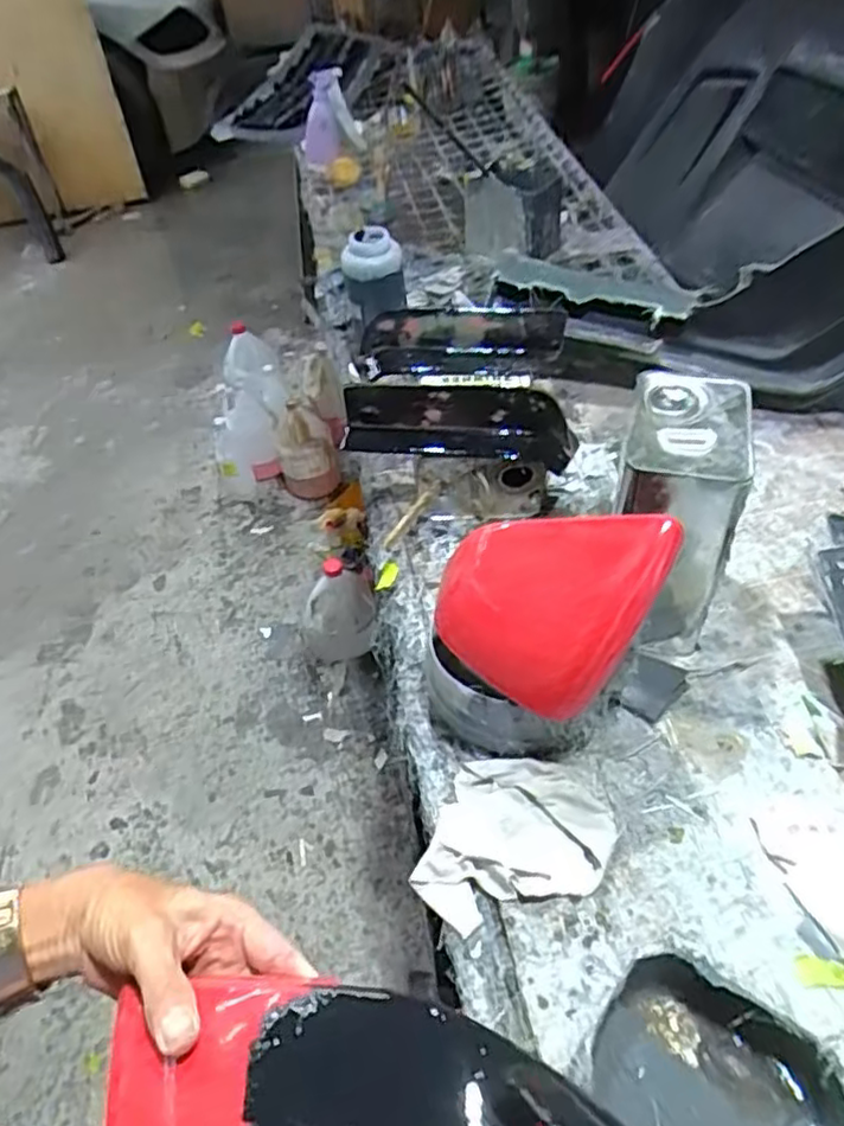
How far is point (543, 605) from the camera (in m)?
0.607
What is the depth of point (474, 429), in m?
0.860
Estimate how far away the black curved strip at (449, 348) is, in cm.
98.2
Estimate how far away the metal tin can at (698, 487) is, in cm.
76.3
